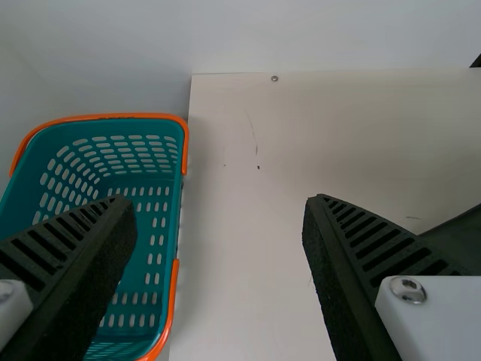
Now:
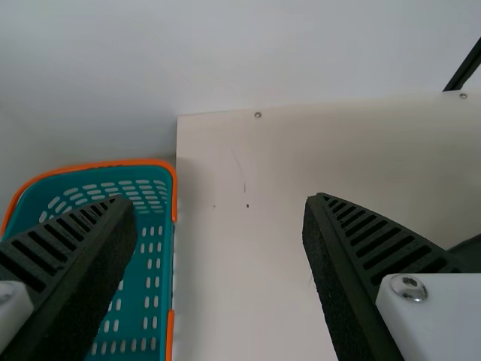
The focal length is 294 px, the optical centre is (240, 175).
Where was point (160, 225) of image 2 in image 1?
[167, 186]
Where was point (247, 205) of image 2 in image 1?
[258, 167]
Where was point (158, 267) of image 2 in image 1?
[163, 226]
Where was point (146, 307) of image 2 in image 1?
[149, 263]
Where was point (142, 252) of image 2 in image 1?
[147, 210]
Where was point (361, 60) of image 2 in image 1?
[387, 25]
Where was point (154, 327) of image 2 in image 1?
[156, 283]
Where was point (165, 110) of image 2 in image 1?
[179, 68]
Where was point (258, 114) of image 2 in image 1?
[275, 78]
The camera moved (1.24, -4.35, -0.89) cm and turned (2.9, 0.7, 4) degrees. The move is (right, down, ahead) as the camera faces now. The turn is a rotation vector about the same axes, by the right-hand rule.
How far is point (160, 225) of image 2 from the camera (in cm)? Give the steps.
In image 1: (167, 186)
Lens distortion: small
Without the rotation = (167, 186) rotated by (-2.9, -0.7, -4) degrees = (164, 206)
Parallax in y = 206 − 225 = -19 px
Pixels from centre = 206 − 175 = 31 px
Depth = (focal length × move down − pixels from centre × move ahead) / parallax = (294 × (-4.35) − 31 × (-0.89)) / (-19) = (-1278.9 − (-27.59)) / (-19) = -1251.31 / (-19) = 65.9 cm
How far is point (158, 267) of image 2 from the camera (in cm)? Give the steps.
In image 1: (163, 226)
Lens distortion: small
Without the rotation = (163, 226) rotated by (-2.9, -0.7, -4) degrees = (163, 247)
Parallax in y = 247 − 267 = -20 px
Pixels from centre = 247 − 175 = 72 px
Depth = (focal length × move down − pixels from centre × move ahead) / parallax = (294 × (-4.35) − 72 × (-0.89)) / (-20) = (-1278.9 − (-64.08)) / (-20) = -1214.82 / (-20) = 60.7 cm
